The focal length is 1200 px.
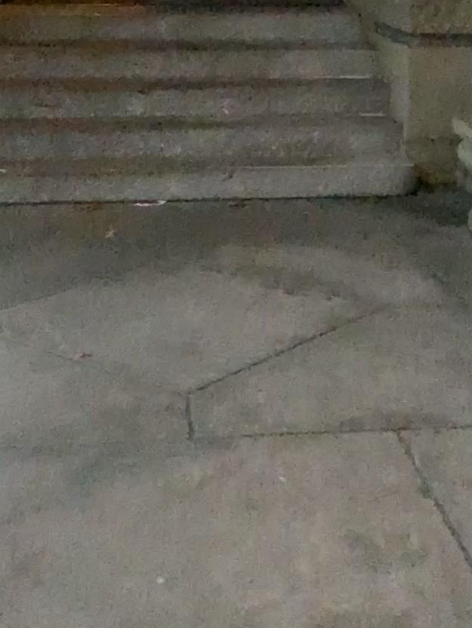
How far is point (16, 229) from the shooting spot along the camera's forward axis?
491 cm

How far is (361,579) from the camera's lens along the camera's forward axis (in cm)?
236

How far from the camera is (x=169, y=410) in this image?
3.15 meters

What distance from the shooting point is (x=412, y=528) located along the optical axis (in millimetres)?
2553

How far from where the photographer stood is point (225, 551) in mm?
2460

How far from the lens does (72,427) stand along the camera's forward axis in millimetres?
3053

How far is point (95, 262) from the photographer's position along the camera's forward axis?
14.6 ft

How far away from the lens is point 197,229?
16.2 ft

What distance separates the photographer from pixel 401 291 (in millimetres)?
4141
